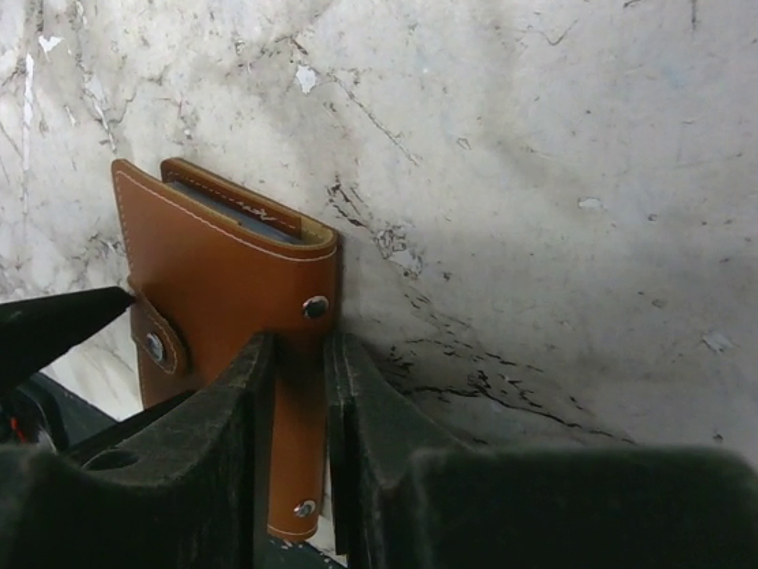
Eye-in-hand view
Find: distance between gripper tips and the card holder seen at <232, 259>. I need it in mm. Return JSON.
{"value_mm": 28}

